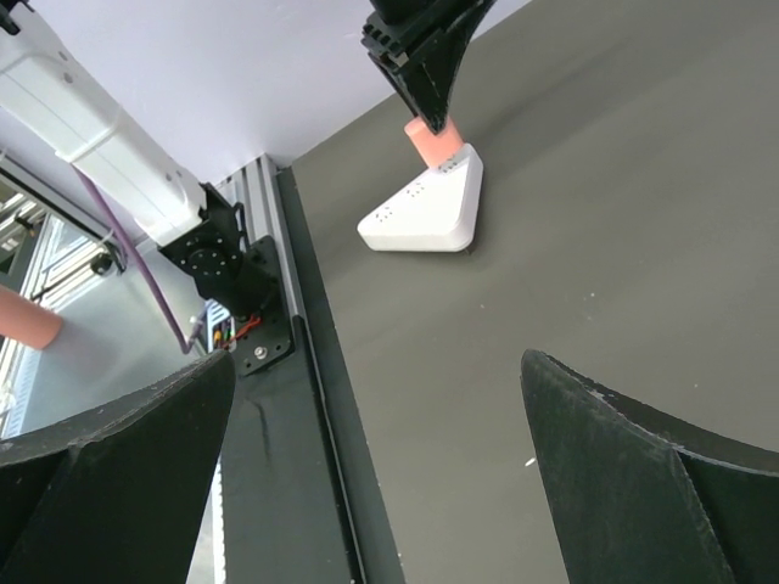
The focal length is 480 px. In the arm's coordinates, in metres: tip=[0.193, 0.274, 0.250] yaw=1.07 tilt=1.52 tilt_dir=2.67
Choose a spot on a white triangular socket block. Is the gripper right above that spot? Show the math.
White triangular socket block: at (431, 215)
Going straight down, the gripper lands at: (534, 516)
Offset right in the image ≈ -0.041 m
Offset up in the image ≈ 0.265 m
Image right, in the arm's axes = (cos(yaw), sin(yaw)) = (cos(1.07), sin(1.07)) = (0.480, 0.877)
Image up, in the arm's axes = (-sin(yaw), cos(yaw)) = (-0.877, 0.480)
Move = offset right × image right + offset up × image up = -0.041 × (0.480, 0.877) + 0.265 × (-0.877, 0.480) = (-0.252, 0.091) m
New position = tip + move = (0.193, 0.274) + (-0.252, 0.091) = (-0.059, 0.365) m
Length of the move = √((-0.252)² + 0.091²) = 0.268 m
Lined up (within 0.02 m)? 0.268 ≥ 0.02, so no
